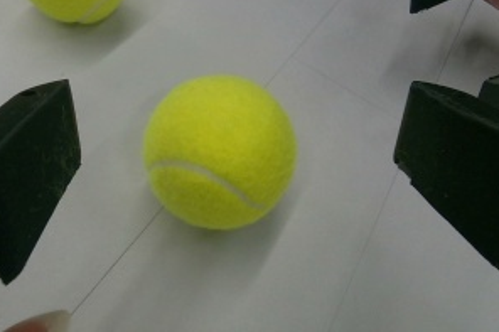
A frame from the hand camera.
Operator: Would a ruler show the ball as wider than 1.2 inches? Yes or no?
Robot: yes
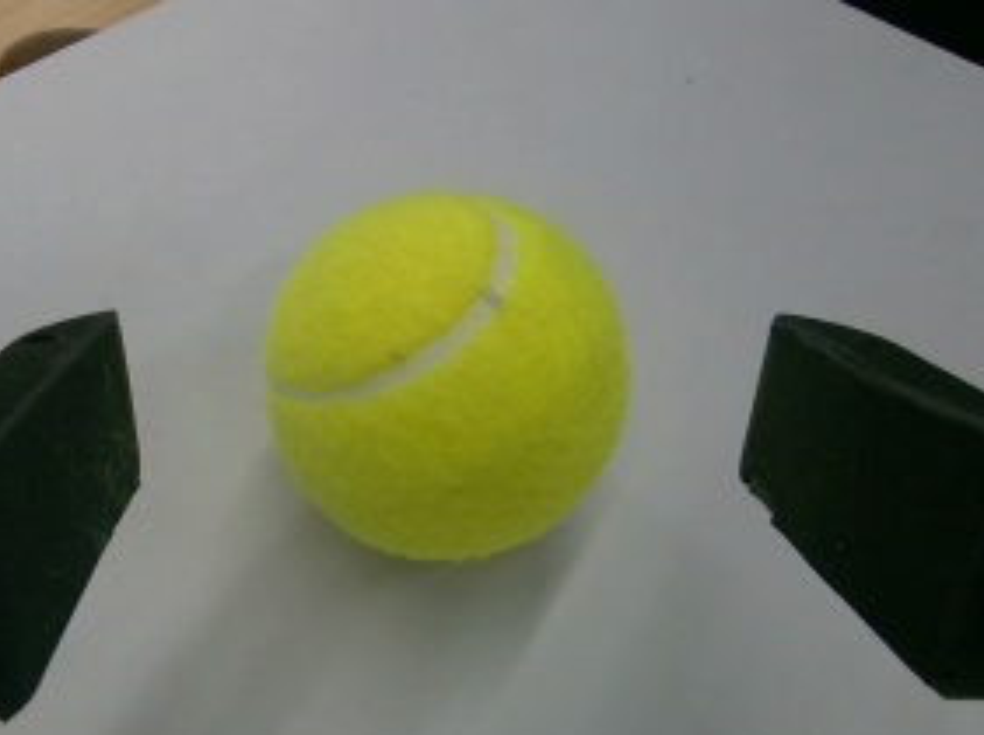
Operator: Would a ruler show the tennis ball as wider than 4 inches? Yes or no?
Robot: no
